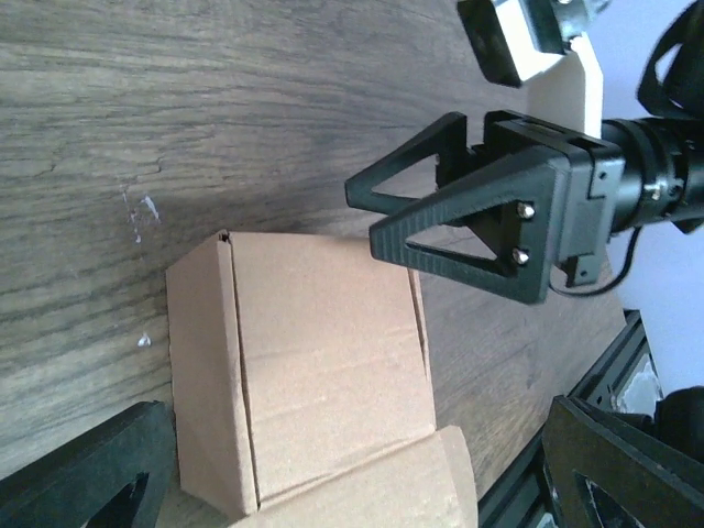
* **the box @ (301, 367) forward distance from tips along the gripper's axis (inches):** 2.8
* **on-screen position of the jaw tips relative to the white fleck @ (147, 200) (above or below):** below
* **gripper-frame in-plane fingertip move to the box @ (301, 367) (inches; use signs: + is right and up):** -0.9, -1.5
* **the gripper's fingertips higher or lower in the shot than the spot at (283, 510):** higher
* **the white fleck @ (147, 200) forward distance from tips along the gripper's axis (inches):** 5.1
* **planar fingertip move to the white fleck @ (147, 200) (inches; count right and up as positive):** -4.0, +0.5
